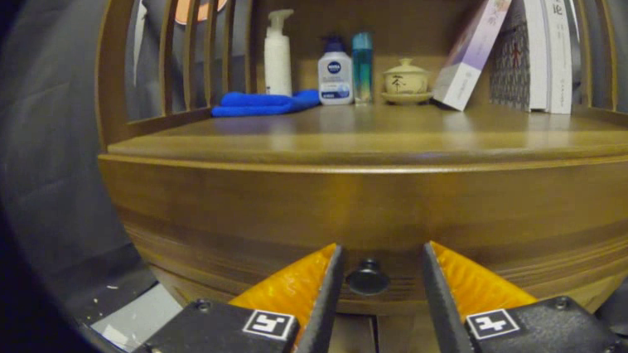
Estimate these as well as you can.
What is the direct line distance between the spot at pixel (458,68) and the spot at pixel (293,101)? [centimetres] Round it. 23 cm
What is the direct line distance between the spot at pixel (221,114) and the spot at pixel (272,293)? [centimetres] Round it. 36 cm
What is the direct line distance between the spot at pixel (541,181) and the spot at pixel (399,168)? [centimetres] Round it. 9 cm
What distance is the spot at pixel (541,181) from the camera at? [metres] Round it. 0.12 m
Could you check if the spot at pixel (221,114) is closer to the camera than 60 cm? yes
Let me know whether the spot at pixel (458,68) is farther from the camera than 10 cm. yes
